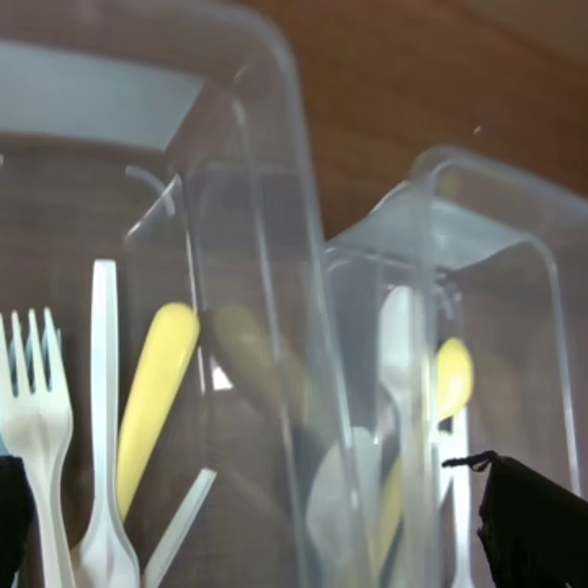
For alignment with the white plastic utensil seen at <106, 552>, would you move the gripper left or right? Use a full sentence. In the photo, the white plastic utensil seen at <106, 552> is found to the left of the gripper.
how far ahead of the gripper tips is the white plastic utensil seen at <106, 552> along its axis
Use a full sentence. In the pointing direction, the distance still to close between the jaws and the white plastic utensil seen at <106, 552> is 7.5 centimeters.
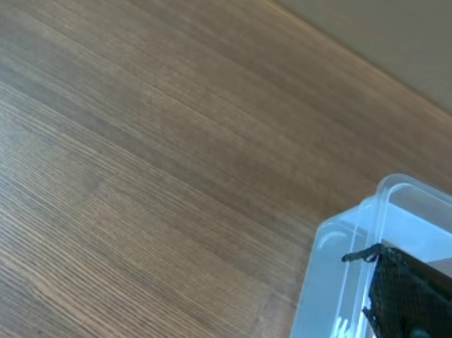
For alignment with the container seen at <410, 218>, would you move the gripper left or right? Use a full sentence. In the photo, the container is found to the right of the gripper.
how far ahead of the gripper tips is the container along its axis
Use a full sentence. In the pointing direction, the distance still to close between the jaws and the container is 20.3 centimeters.
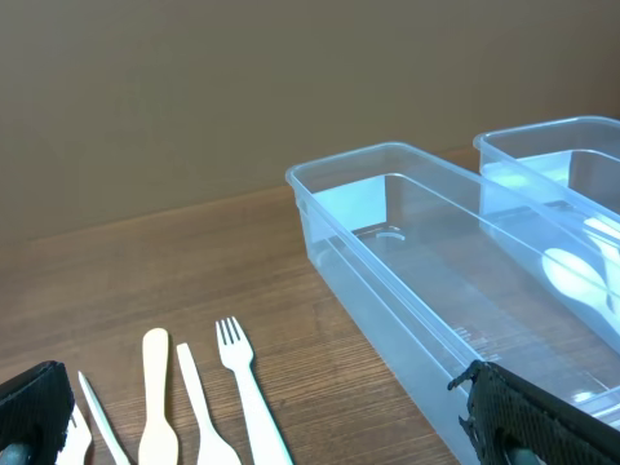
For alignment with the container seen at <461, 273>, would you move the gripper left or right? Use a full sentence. In the photo, the container seen at <461, 273> is found to the right of the gripper.
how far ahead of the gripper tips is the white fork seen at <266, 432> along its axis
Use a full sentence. In the pointing direction, the distance still to close between the jaws and the white fork seen at <266, 432> is 12.3 centimeters.
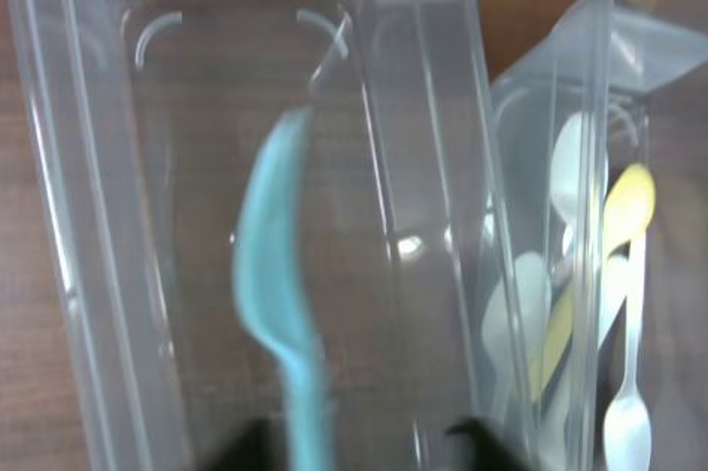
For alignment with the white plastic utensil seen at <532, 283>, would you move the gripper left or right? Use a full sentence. In the photo, the white plastic utensil seen at <532, 283> is found to the right of the gripper.
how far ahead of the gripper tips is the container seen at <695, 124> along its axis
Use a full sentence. In the pointing direction, the distance still to close between the jaws and the container seen at <695, 124> is 25.5 centimeters.
